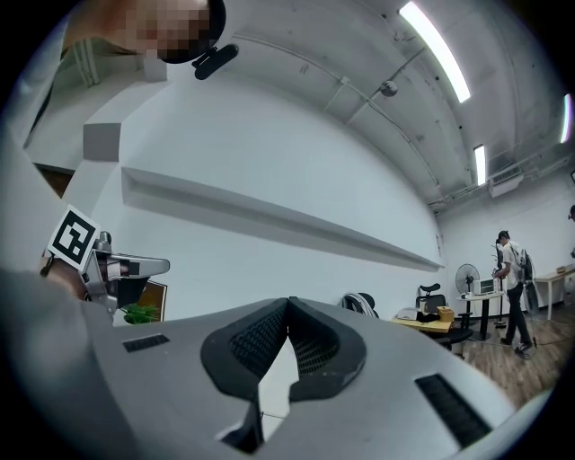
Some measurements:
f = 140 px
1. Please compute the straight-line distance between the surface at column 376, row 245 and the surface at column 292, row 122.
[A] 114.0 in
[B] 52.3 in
B
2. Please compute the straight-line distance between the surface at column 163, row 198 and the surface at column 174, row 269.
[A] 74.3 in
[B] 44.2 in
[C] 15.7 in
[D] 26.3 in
C
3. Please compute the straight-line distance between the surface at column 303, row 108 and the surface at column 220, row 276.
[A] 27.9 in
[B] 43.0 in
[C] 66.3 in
C
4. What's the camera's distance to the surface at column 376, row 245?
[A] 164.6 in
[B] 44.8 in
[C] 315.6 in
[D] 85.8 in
B
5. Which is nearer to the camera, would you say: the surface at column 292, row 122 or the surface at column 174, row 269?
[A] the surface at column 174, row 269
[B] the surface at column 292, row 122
A
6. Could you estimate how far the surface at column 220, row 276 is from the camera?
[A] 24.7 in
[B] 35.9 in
A
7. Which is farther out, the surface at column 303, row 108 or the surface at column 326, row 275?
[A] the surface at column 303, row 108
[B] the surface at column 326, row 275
A
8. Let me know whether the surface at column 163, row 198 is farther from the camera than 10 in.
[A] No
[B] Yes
B
